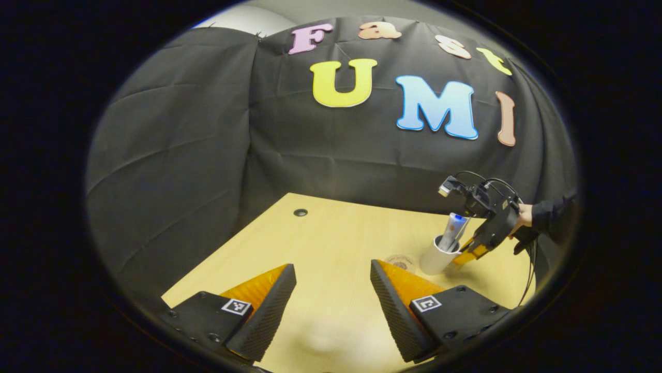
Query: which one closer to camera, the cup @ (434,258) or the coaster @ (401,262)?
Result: The cup is closer.
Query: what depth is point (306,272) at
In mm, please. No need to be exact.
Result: The depth is 402 millimeters.
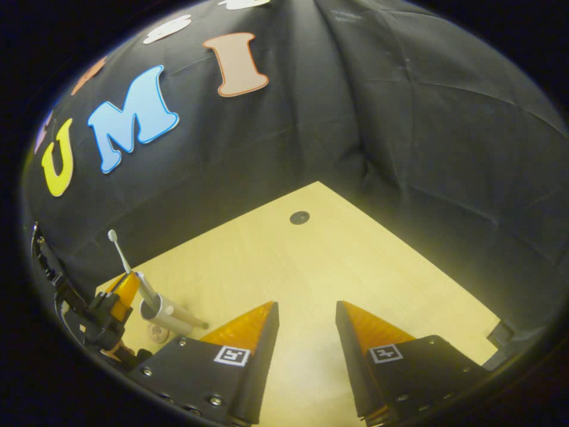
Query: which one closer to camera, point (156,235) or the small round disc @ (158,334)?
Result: The small round disc @ (158,334) is closer.
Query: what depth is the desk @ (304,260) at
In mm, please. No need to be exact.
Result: The depth is 390 millimeters.
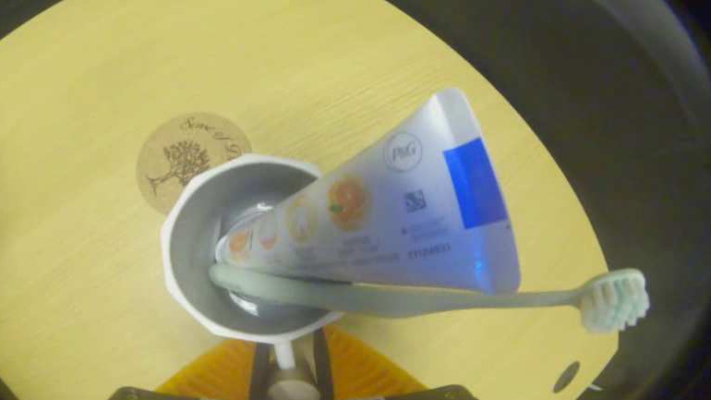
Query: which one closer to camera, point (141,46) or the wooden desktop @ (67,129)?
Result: The wooden desktop @ (67,129) is closer.
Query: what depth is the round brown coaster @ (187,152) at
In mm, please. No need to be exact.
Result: The depth is 202 millimeters.
